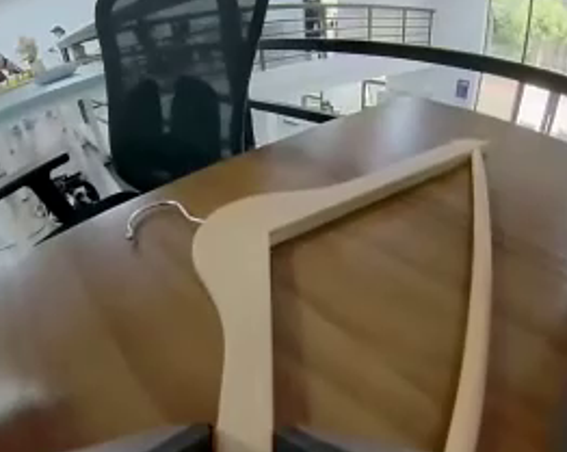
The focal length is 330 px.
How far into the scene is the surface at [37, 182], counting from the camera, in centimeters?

68.0

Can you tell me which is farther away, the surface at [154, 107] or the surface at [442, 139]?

surface at [154, 107]

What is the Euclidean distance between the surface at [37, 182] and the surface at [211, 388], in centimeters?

82.4

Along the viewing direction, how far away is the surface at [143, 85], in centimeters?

73.9

